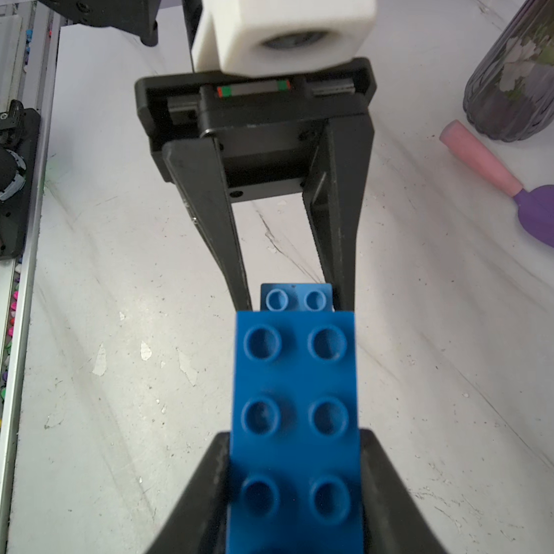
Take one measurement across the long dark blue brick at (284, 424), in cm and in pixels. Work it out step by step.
True size: about 2.9 cm
Endpoints: (231, 424), (357, 424)
Size in the image = 357 - 231 = 126 px
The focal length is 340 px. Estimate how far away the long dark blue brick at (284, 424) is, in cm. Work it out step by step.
Distance = focal length * true size / size in the image = 340 * 2.9 / 126 = 7.8 cm
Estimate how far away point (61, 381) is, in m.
0.339
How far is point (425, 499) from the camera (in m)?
0.292
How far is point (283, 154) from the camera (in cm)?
15.9
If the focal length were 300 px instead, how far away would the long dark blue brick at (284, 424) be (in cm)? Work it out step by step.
Distance = focal length * true size / size in the image = 300 * 2.9 / 126 = 6.9 cm
